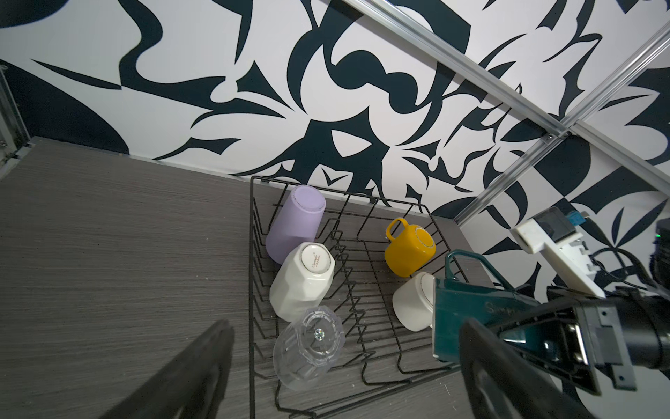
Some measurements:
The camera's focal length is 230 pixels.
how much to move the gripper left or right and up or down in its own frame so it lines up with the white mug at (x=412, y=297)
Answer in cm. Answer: In gripper coordinates, pointing the fingers straight at the white mug at (x=412, y=297) calls for a shift of 13.8 cm right and 26.9 cm down.
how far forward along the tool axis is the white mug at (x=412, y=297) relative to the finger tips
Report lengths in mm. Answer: The forward offset of the white mug at (x=412, y=297) from the gripper's fingertips along the tool axis is 261 mm.
